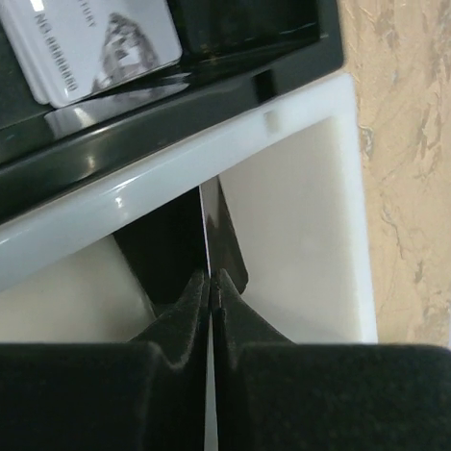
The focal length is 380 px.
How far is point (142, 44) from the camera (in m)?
0.13
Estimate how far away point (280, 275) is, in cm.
16.9
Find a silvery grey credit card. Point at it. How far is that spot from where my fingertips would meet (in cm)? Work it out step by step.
Where the fingertips would meet: pixel (210, 276), depth ≈ 15.0 cm
Silvery grey credit card: pixel (79, 48), depth ≈ 11.3 cm
Ahead = object depth − fingertip depth = 11.3 − 15.0 = -3.7 cm
Right of the fingertips ≈ -3.9 cm
Down from the fingertips ≈ -7.3 cm
Distance = √(ahead² + right² + down²) = √((-3.7)² + (-3.9)² + (-7.3)²) = 9.1 cm
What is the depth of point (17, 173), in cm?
6.6
